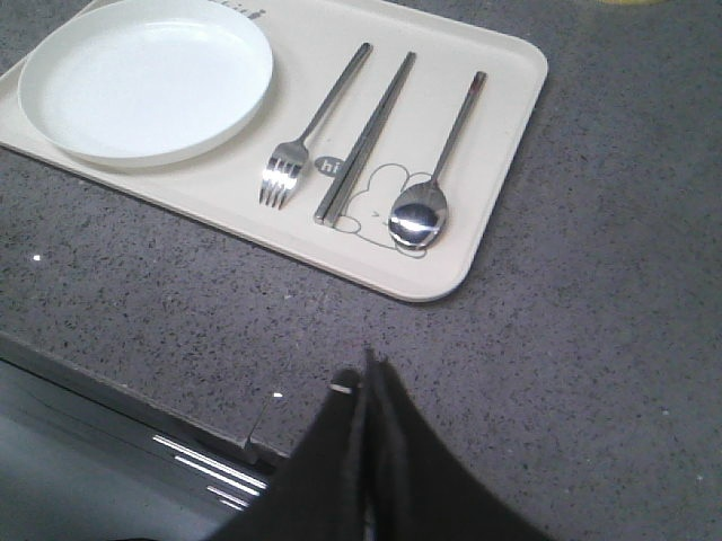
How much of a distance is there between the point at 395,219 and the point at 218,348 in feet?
0.453

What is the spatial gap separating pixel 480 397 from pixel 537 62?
28.5 cm

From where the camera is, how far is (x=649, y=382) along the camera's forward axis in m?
0.311

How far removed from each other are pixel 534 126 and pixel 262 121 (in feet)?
0.673

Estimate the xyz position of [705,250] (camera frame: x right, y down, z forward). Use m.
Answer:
(0.224, -0.004, 0.361)

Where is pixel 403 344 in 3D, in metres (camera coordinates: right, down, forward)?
(0.027, 0.050, 0.322)

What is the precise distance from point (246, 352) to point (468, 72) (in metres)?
0.289

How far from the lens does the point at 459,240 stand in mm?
361

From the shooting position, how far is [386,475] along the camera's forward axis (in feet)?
0.249

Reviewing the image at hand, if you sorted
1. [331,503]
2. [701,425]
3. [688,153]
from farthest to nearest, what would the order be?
1. [688,153]
2. [701,425]
3. [331,503]

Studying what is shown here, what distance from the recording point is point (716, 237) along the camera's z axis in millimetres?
367

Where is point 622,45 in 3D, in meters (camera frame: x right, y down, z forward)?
(0.227, -0.181, 0.480)

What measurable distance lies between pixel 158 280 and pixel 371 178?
157mm

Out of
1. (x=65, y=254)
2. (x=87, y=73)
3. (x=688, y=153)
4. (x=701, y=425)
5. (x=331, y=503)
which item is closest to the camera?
(x=331, y=503)

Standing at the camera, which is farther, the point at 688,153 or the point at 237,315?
the point at 688,153

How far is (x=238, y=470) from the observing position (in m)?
0.339

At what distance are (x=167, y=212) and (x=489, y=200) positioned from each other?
0.216 meters

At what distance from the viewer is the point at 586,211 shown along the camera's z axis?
0.377m

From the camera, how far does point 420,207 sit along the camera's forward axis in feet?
1.189

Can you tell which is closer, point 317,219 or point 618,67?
point 317,219

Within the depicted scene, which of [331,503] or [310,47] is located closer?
[331,503]

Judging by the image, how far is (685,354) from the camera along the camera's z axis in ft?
1.050

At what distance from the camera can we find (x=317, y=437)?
0.086 meters
